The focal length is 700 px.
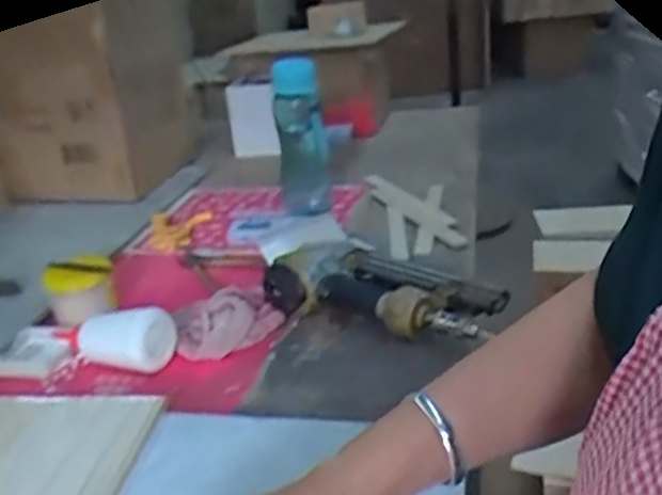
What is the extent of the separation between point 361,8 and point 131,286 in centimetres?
89.4

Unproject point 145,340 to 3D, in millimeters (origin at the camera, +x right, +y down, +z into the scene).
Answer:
(-186, 94, 707)

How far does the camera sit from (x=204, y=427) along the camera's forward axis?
1.971 feet

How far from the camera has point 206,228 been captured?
1106mm

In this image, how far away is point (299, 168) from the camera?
1.13 meters

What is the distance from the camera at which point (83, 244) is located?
117.5cm

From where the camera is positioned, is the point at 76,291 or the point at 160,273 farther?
the point at 160,273

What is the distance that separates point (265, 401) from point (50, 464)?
19.4 centimetres

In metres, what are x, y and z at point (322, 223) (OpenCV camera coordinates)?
(-0.012, -0.036, 1.068)

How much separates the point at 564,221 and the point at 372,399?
0.56 m

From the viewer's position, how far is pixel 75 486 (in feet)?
1.80

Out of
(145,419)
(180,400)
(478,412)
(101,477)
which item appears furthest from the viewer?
(180,400)

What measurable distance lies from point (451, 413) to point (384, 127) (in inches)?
56.00

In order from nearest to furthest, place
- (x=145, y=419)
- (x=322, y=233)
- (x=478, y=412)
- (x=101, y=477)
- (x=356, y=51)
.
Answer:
(x=478, y=412), (x=101, y=477), (x=145, y=419), (x=322, y=233), (x=356, y=51)

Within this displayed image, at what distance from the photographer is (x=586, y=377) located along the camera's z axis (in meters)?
0.43

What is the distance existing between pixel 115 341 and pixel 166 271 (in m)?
0.34

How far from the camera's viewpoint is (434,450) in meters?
0.42

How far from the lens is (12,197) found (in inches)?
57.21

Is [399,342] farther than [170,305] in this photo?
No

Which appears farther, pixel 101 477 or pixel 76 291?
pixel 76 291

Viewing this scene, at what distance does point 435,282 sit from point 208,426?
0.31m

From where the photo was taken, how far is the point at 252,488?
1.875 feet

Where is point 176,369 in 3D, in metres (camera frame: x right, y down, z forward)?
(-0.163, 0.129, 0.744)
